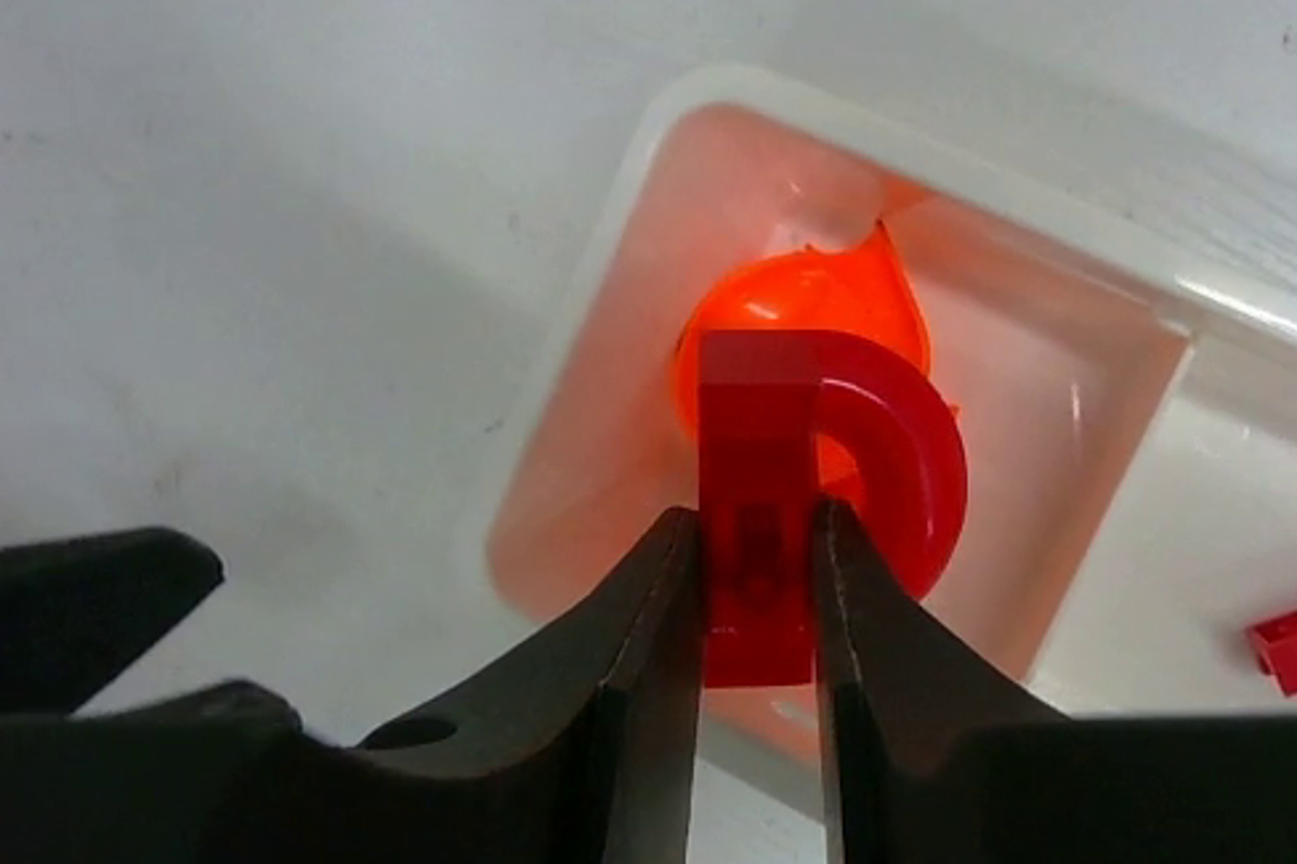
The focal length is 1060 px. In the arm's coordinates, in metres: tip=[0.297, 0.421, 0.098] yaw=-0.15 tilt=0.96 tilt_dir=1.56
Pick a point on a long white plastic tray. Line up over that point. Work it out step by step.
Long white plastic tray: at (1207, 455)
Where the gripper would land: (760, 525)
Error right in the image ≈ 0.072 m
Error up in the image ≈ 0.009 m
Image right, in the arm's axes = (cos(yaw), sin(yaw)) = (cos(-0.15), sin(-0.15)) = (0.989, -0.149)
Image up, in the arm's axes = (-sin(yaw), cos(yaw)) = (0.149, 0.989)
Move = error right * image right + error up * image up = 0.072 * (0.989, -0.149) + 0.009 * (0.149, 0.989) = (0.073, -0.002) m
Goal = tip + move = (0.297, 0.421) + (0.073, -0.002) = (0.370, 0.419) m
Distance to move = sqrt(0.073^2 + (-0.002)^2) = 0.073 m
Lined up already (within 0.02 m)? 0.073 >= 0.02, so no
